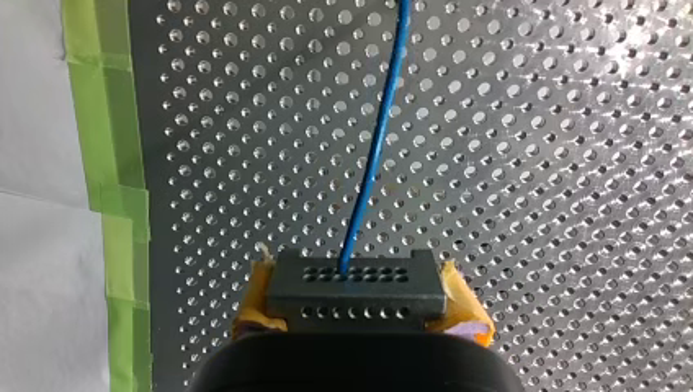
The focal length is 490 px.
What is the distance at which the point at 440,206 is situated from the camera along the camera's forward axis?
0.377 metres

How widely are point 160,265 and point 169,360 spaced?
0.100 meters

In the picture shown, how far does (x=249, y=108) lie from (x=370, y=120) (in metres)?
0.090

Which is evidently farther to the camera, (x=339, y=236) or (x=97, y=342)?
(x=97, y=342)

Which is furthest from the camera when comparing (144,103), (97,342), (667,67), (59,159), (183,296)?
(97,342)

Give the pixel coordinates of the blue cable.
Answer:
(370, 167)

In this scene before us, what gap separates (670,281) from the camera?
380mm

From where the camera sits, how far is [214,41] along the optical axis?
1.147 feet

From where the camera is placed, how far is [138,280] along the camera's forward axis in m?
0.430

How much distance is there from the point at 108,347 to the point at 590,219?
43.3 centimetres

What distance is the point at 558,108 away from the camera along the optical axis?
0.346 meters

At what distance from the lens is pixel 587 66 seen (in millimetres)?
331

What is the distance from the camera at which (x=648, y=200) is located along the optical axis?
1.183ft

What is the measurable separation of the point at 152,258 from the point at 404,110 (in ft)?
0.806

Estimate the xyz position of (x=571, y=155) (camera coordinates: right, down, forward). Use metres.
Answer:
(0.159, -0.039, 0.353)

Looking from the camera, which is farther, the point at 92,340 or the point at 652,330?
the point at 92,340

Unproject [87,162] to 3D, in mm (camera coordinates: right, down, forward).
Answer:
(-208, -38, 395)

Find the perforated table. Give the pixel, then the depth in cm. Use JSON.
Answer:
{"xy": [532, 164], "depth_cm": 35.8}

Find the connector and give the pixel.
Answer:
(357, 286)

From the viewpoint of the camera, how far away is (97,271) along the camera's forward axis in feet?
1.420
